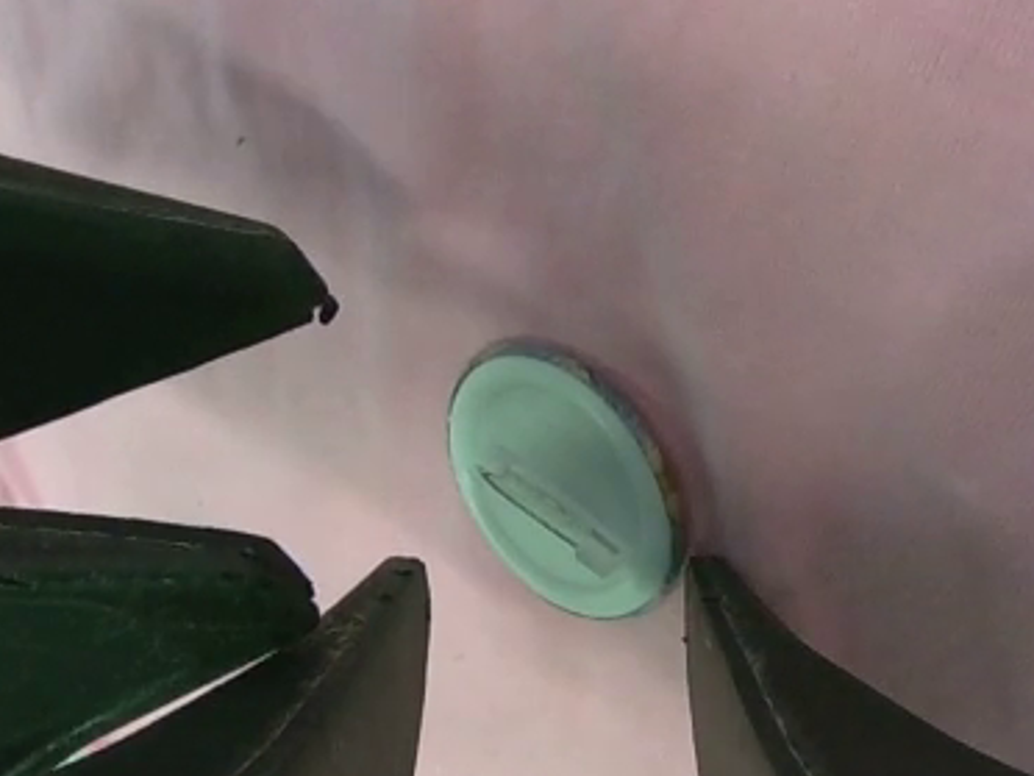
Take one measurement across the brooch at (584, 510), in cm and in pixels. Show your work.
True size ≈ 4.3 cm
Opposite edges: (482, 357), (650, 609)
Apparent size = √((650 − 482)² + (609 − 357)²) = 303 px
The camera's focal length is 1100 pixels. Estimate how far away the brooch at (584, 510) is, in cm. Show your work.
Depth = focal length × true size ÷ apparent size = 1100 × 4.3 ÷ 303 = 15.6 cm
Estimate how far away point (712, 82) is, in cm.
11.3
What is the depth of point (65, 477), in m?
0.281
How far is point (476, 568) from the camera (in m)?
0.180
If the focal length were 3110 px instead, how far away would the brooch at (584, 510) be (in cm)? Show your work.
Depth = focal length × true size ÷ apparent size = 3110 × 4.3 ÷ 303 = 44.1 cm
